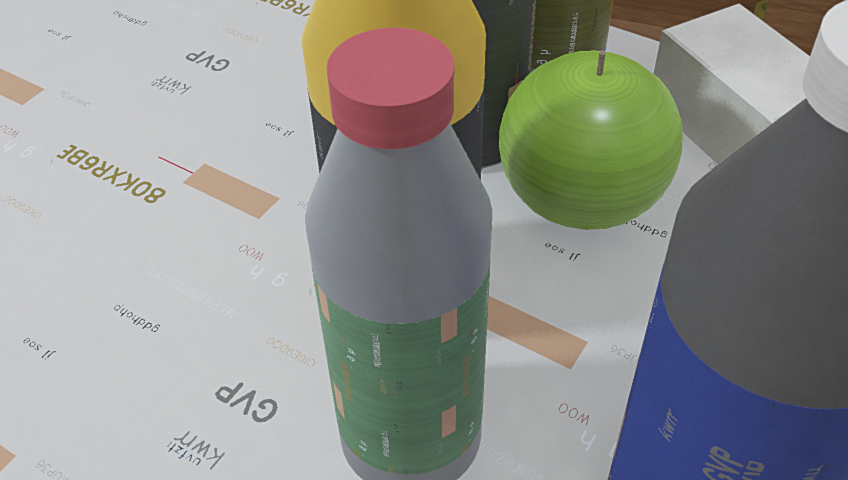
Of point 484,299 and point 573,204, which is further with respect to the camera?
point 573,204

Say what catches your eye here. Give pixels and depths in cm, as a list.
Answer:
- bottle [401,261]: 23.6 cm

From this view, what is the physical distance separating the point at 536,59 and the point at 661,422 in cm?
24.6

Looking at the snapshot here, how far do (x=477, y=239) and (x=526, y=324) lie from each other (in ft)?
0.438

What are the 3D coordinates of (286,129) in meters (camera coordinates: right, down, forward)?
(-0.067, -0.054, 0.454)

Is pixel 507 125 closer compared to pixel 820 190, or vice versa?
pixel 820 190

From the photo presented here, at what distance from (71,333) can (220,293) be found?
0.060 meters

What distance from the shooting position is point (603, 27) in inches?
17.87

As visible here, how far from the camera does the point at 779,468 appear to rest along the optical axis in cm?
23.2

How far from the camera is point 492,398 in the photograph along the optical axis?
0.349 m

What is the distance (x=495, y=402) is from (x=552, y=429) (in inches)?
0.91

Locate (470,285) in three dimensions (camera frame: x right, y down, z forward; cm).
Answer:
(1.3, 1.2, 25.3)

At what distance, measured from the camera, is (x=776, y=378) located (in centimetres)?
20.7

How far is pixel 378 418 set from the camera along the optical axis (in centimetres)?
28.8

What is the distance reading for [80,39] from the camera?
50.7 cm

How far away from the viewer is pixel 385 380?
27.1 cm

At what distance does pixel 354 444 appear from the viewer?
31.1cm

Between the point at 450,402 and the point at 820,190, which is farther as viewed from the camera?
the point at 450,402
